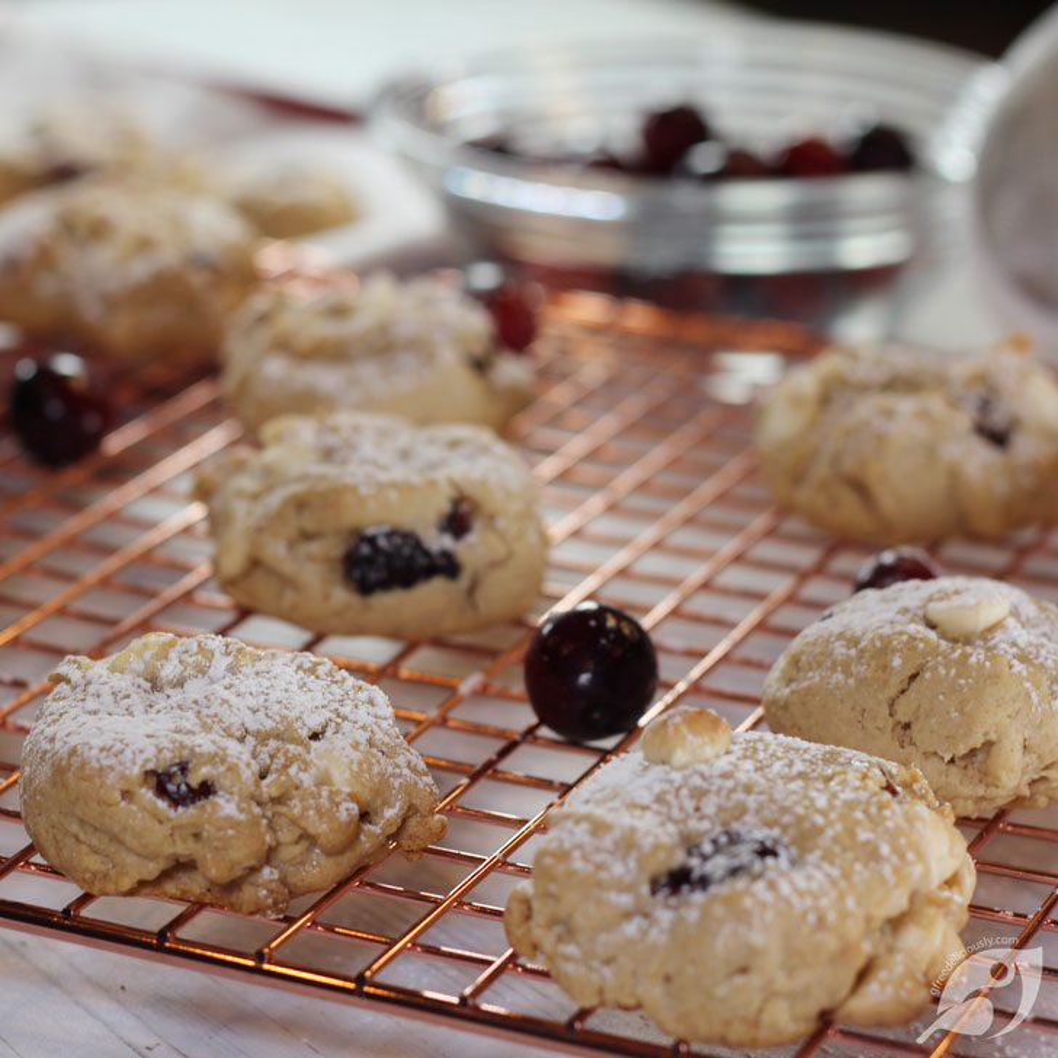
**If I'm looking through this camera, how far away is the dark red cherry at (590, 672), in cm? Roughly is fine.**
38

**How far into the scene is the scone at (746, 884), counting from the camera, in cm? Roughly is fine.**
32

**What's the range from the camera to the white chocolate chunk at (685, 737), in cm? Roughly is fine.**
34

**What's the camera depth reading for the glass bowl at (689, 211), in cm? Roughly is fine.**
53

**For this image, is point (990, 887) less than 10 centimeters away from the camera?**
No.

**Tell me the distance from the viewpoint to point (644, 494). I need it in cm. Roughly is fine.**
48

